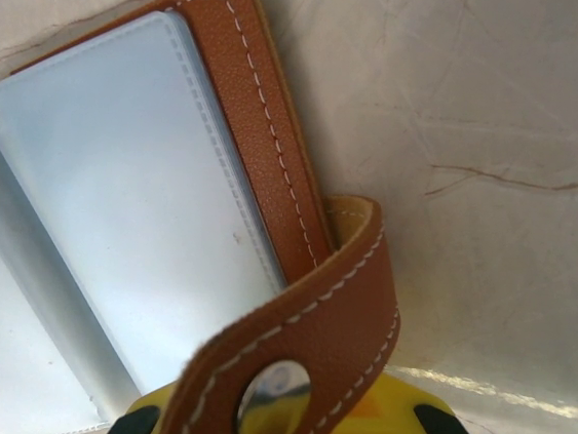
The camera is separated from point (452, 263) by 7.3 cm.
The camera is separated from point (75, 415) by 12.4 cm.
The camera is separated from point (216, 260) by 8.4 cm.
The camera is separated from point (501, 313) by 7.4 cm.
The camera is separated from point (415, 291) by 7.8 cm.
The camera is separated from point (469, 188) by 6.6 cm.
